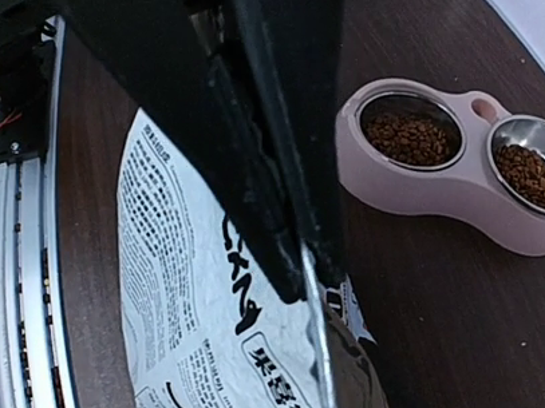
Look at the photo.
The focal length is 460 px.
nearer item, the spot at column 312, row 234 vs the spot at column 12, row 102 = the spot at column 312, row 234
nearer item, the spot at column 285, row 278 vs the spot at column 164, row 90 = the spot at column 164, row 90
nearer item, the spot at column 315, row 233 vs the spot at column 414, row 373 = the spot at column 315, row 233
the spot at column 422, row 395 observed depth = 0.357 m
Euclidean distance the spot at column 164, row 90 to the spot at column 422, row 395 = 0.374 m
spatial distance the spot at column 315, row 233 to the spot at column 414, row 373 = 0.339 m
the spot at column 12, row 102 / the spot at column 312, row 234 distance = 0.509 m
